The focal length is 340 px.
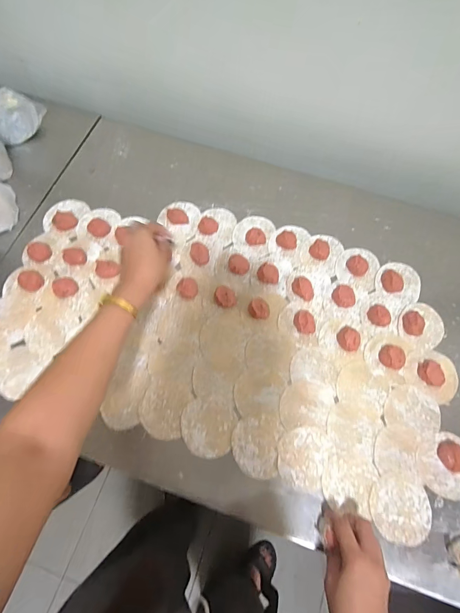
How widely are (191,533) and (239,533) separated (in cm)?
15.4

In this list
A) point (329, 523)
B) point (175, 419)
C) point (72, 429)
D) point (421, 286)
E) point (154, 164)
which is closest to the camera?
point (72, 429)

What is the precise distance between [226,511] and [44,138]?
0.764m

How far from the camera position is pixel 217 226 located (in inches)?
24.15

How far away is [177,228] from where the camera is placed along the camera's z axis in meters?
0.616

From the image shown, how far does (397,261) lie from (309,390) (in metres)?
0.290

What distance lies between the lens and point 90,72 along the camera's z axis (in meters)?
0.688

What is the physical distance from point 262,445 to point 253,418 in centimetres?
3.9

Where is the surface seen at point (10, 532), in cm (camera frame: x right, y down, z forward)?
(-14.0, 14.4, 21.7)

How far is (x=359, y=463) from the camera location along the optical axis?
0.479 m

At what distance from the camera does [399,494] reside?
46.5 cm

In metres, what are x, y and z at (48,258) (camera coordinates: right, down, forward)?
(-0.310, -0.082, 0.580)

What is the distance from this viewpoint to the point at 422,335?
21.61 inches

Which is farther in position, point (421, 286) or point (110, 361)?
point (421, 286)

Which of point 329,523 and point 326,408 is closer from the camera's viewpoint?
point 329,523

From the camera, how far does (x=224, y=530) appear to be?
1.104m

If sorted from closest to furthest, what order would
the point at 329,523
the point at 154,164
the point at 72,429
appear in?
the point at 72,429, the point at 329,523, the point at 154,164

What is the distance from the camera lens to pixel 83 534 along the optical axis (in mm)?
1090

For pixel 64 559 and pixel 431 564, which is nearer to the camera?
pixel 431 564

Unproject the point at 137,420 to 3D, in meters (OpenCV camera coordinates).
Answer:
(-0.134, 0.165, 0.495)

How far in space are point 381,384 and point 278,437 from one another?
0.178 meters

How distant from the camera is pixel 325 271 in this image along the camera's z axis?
58.9 cm

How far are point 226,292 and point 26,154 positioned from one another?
1.661 feet
